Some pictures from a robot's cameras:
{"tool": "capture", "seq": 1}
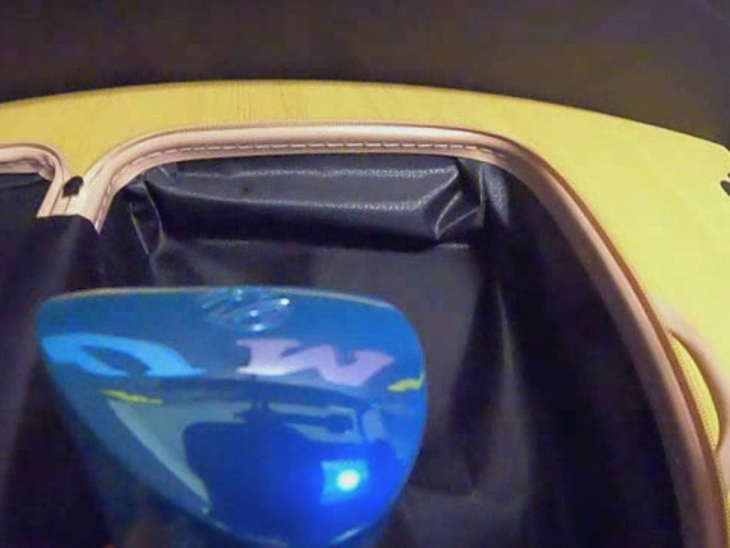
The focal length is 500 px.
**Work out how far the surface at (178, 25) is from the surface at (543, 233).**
0.306 metres

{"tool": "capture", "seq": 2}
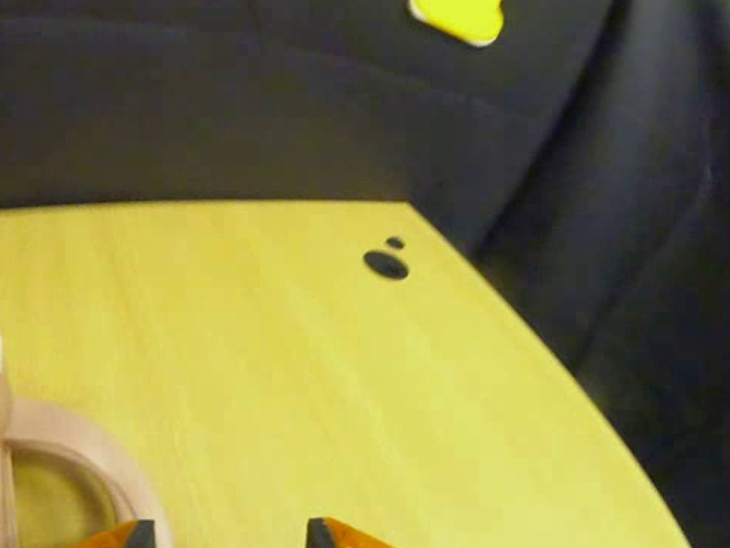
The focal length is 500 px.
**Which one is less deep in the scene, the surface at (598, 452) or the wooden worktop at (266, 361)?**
the wooden worktop at (266, 361)

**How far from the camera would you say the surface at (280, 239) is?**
0.528 metres

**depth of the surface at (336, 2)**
0.380 metres

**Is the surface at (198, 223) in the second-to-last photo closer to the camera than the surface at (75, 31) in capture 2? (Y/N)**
Y

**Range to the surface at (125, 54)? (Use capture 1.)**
0.324 metres

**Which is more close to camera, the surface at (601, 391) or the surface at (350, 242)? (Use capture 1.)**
the surface at (601, 391)

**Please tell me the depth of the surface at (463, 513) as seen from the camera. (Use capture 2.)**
0.336 metres

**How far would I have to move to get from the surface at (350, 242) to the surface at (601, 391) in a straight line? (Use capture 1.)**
0.151 metres

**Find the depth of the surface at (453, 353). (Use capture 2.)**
0.490 metres

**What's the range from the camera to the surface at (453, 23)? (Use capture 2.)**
0.462 metres

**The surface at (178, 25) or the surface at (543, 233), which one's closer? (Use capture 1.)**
the surface at (543, 233)

